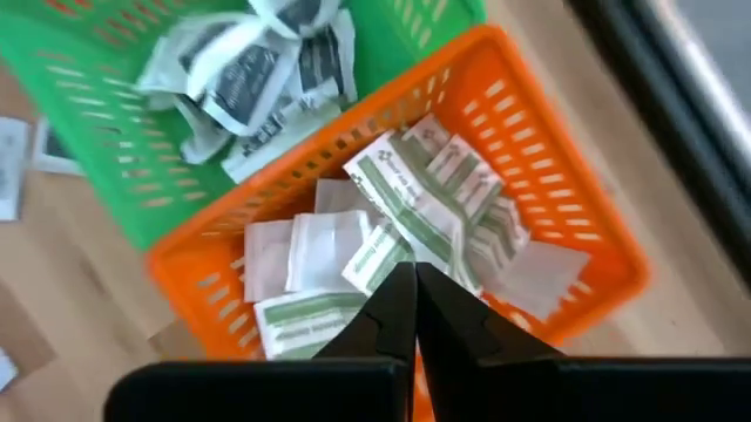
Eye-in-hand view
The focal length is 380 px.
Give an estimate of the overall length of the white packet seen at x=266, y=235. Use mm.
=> about 34 millimetres
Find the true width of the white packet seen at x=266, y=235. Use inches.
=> about 0.7 inches
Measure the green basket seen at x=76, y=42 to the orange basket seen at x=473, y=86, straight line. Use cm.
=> about 17.0 centimetres
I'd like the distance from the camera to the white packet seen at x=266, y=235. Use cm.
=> about 17.1 centimetres
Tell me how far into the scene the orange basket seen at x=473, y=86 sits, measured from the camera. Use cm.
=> about 15.6 centimetres
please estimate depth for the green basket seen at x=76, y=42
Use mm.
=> about 162 millimetres
